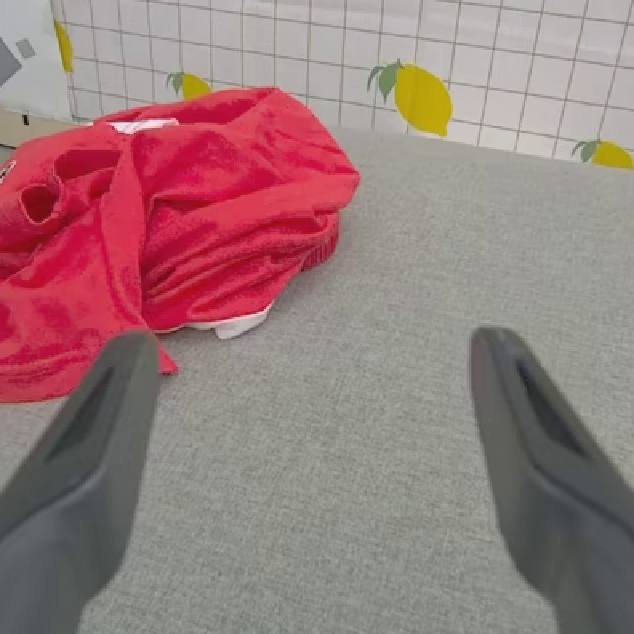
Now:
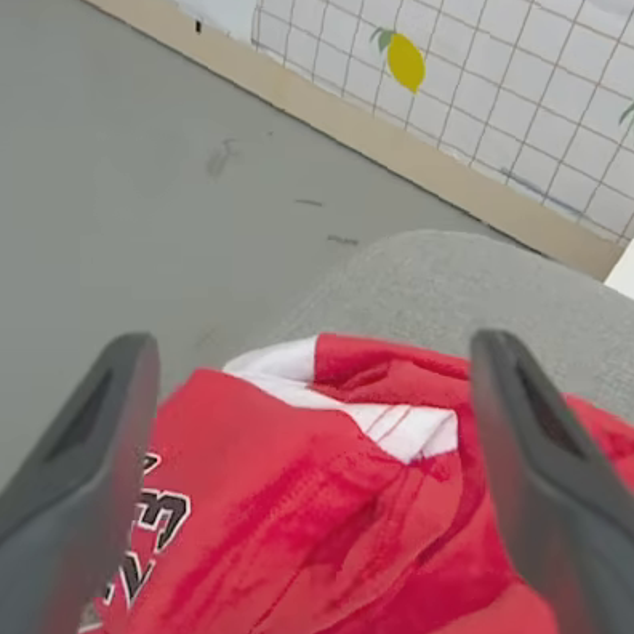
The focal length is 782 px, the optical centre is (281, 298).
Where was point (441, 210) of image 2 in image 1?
hidden
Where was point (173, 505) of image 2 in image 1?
[10, 163]
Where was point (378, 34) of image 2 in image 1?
[171, 79]
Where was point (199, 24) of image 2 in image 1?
[25, 117]
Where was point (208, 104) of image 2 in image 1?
hidden
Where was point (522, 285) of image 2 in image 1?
hidden
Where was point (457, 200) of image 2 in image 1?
hidden
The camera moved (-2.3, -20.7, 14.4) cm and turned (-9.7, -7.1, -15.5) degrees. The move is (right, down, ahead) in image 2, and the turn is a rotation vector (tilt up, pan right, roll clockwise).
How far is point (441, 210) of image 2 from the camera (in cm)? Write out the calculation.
Match in image 1: hidden, so can't triangulate
Depth ≈ 101.5 cm
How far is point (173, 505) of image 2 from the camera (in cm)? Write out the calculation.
Match in image 1: (10, 163)
Lens distortion: small
Without the rotation = (10, 163) rotated by (9.7, 7.1, 15.5) degrees = (167, -28)
Shift in y = -28 - 505 = -533 px
Pixels from centre = -28 - 298 = -326 px
Depth = (focal length * move down - pixels from centre * move ahead) / shift = (782 * (-20.7) - (-326) * 14.4) / (-533) = (-16187.4 - (-4694.4)) / (-533) = -11493 / (-533) = 21.6 cm
